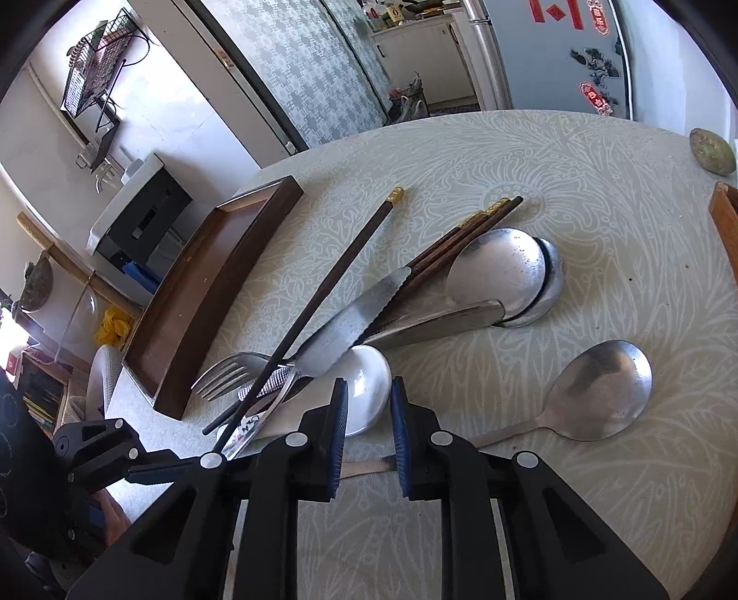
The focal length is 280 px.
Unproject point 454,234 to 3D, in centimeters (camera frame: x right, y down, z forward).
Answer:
(5.3, -4.7, 16.3)

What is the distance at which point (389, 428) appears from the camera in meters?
0.129

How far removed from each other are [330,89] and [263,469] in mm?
1435

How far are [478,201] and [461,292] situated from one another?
0.091m

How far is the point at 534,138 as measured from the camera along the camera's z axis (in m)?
0.200

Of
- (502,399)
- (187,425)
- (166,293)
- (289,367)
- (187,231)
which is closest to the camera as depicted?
(502,399)

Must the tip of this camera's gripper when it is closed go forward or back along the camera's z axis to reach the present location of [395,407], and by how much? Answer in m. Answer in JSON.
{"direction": "back", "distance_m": 0.030}

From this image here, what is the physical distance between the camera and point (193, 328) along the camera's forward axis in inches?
8.41

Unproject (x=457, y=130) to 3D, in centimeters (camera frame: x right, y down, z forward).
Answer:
(9.9, -20.1, 25.6)

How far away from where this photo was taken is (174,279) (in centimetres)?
33.3

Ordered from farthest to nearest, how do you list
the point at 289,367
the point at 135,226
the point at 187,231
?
the point at 187,231, the point at 135,226, the point at 289,367

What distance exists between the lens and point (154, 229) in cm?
76.9

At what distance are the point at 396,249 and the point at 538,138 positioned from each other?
190mm

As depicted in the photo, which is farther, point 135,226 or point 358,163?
point 135,226

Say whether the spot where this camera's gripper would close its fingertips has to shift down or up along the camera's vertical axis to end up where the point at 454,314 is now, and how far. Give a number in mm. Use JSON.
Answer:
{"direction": "up", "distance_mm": 35}

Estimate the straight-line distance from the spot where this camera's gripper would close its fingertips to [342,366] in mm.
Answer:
19

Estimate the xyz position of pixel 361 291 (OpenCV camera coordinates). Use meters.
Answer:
(-0.004, -0.013, 0.185)

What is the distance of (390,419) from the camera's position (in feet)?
0.431

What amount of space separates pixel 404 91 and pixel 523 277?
75.61 inches

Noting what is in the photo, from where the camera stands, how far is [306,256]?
23.4 centimetres

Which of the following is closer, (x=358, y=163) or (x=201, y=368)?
(x=201, y=368)

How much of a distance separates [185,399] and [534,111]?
47.6cm

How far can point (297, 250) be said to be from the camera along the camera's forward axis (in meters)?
0.246

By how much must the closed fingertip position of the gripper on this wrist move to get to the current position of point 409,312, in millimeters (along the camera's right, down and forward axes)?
(22, -36, 29)

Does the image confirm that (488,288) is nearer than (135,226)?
Yes

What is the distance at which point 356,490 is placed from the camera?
117mm

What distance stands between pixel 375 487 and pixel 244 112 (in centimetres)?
89.7
